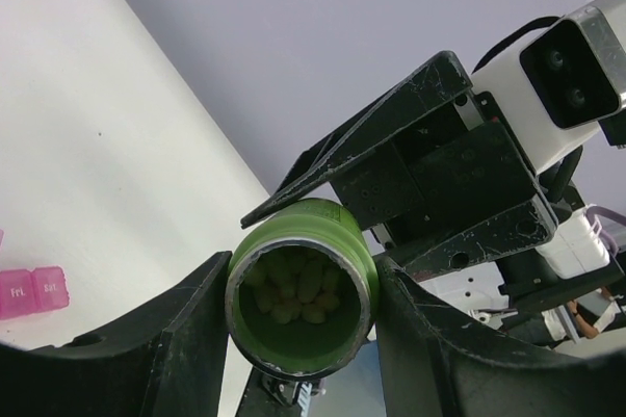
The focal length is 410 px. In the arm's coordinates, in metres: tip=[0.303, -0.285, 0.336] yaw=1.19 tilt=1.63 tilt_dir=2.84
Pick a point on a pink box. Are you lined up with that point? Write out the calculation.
Pink box: at (7, 285)
Spot straight below the gripper: left of the picture
Error right in the picture: about -0.030 m (measured parallel to the ground, though from here the point appears right of the landing spot)
Error up in the picture: about 0.103 m
Picture right, in the arm's axes = (cos(yaw), sin(yaw)) = (cos(1.19), sin(1.19)) = (0.372, 0.928)
Picture up, in the arm's axes = (-sin(yaw), cos(yaw)) = (-0.928, 0.372)
Move = error right * picture right + error up * picture up = -0.030 * (0.372, 0.928) + 0.103 * (-0.928, 0.372) = (-0.107, 0.010) m
Goal = tip + move = (0.303, -0.285) + (-0.107, 0.010) = (0.196, -0.275) m
Length of the move = sqrt((-0.107)^2 + 0.010^2) = 0.107 m
Lined up (within 0.02 m)? 0.107 >= 0.02, so no
